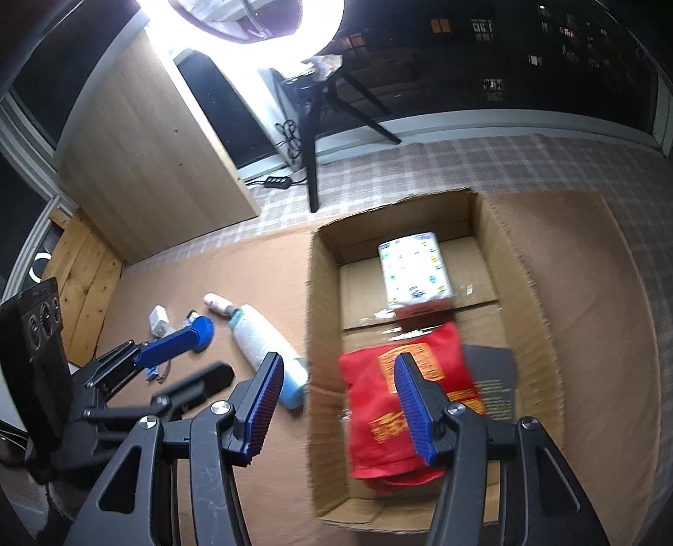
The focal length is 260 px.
Depth to the surface at 239,142, please. A rough figure will do.
436 mm
Depth to the surface at 462,204, please. A rough figure will do.
212 mm
Depth to the surface at 401,129, please. A rough figure will do.
364 mm
Depth to the surface at 128,311, please. A rough figure will do.
488 mm
